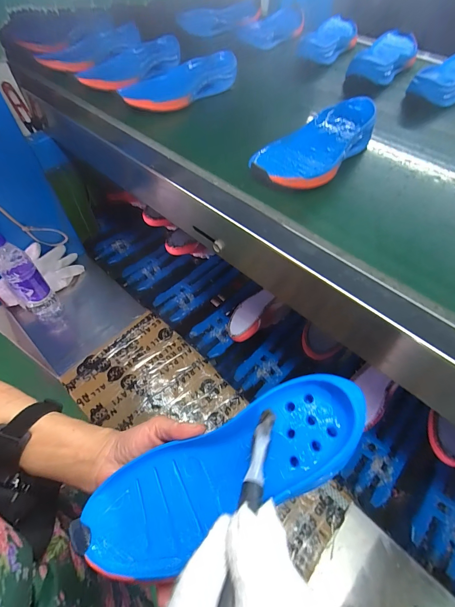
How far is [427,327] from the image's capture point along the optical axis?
28.4 cm

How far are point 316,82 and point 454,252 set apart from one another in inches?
18.16

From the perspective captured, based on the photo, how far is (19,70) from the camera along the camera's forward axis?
2.016 ft

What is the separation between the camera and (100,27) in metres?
0.650

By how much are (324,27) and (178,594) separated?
962mm

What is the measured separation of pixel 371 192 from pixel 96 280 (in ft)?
2.273

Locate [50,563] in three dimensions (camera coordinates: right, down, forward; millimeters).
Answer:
(-168, 247, 294)

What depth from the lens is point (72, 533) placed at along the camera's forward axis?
23.9 cm

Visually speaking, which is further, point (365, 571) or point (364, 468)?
point (364, 468)

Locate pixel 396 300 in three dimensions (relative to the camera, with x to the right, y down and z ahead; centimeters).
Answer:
(16.5, -0.2, 30.2)

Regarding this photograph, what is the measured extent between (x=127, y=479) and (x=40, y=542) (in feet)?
0.432

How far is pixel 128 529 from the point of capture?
0.817 ft

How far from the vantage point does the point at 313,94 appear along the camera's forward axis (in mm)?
610

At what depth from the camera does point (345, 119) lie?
464 millimetres

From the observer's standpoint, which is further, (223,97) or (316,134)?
(223,97)

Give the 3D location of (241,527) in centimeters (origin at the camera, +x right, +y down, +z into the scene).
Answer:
(0.7, 12.0, 16.6)

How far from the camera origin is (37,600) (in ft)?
0.904

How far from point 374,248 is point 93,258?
2.512 feet

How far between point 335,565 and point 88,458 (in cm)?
44.2

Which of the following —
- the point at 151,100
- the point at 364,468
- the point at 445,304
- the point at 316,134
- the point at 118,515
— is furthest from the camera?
the point at 364,468

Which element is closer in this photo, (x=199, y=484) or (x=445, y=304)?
(x=199, y=484)

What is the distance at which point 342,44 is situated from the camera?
64.5cm

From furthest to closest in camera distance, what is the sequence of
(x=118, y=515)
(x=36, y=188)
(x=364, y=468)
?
(x=36, y=188), (x=364, y=468), (x=118, y=515)
